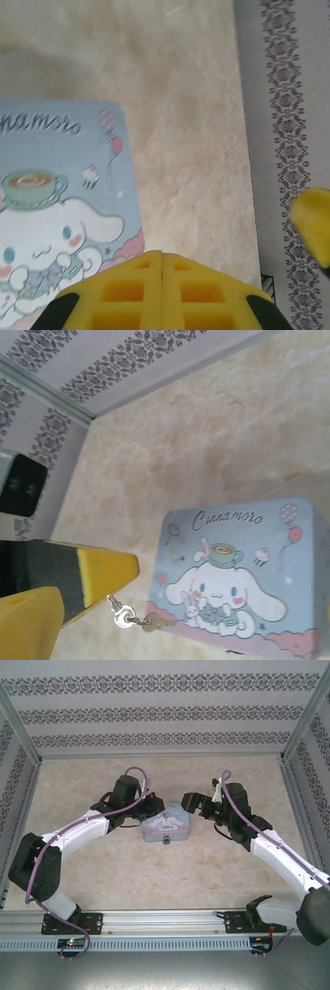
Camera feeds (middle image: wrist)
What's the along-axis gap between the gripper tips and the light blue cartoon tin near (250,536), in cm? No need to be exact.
Approx. 14 cm

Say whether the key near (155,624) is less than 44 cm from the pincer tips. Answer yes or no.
Yes

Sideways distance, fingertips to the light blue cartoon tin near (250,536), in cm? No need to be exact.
5 cm right

